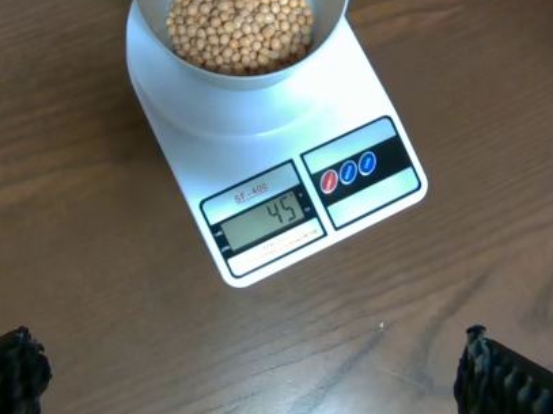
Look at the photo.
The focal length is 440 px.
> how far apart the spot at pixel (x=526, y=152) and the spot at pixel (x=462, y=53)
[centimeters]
I get 8.7 cm.
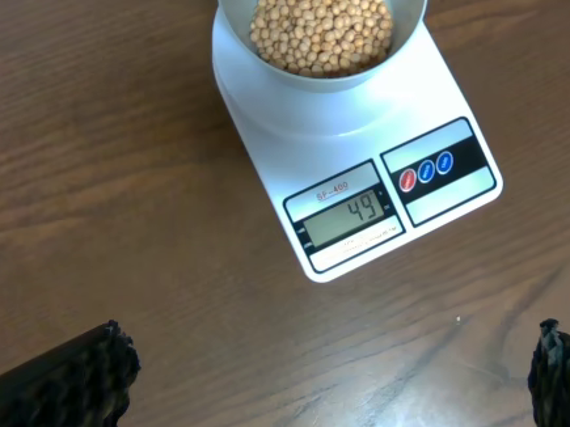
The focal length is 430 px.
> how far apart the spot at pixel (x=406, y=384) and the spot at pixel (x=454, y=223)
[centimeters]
I get 11.6 cm.
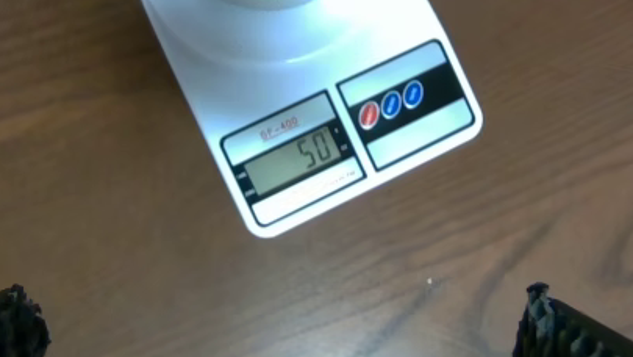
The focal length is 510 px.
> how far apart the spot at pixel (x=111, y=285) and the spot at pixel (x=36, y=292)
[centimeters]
I get 4.2 cm.
